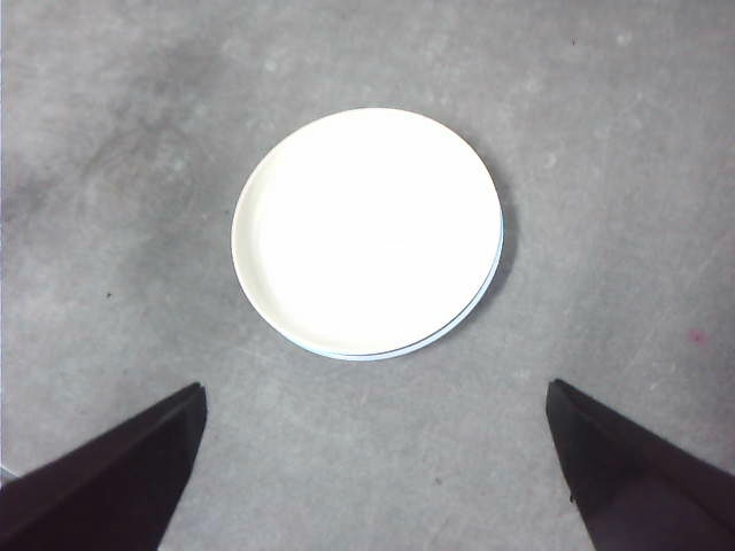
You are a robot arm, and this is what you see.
the point at (276,470) distance to camera: 36.0 centimeters.
depth at the white plate located at (368,230): 41.8 centimeters.
farther from lens, the point at (571,525) or the point at (193,101): The point at (193,101).
closer to camera (the point at (180,472) vs the point at (709,358)): The point at (180,472).
the point at (606,108) depth value: 42.5 centimeters.
the point at (226,294) depth value: 42.5 centimeters.
direct distance the white plate located at (368,230)–the point at (709,358): 25.2 centimeters.
